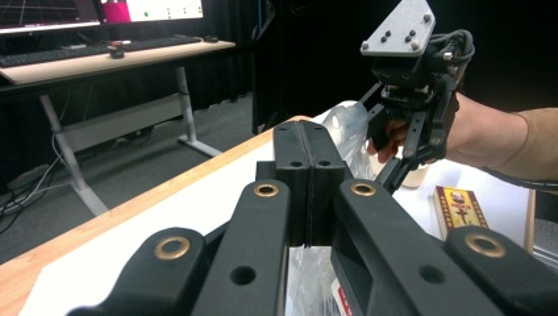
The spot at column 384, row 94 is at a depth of 0.3 m.
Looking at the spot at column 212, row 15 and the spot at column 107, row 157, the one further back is the spot at column 212, row 15.
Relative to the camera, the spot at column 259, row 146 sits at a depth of 0.7 m.
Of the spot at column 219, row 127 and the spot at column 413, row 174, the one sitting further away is the spot at column 219, row 127.
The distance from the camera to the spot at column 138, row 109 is 1.8 m.
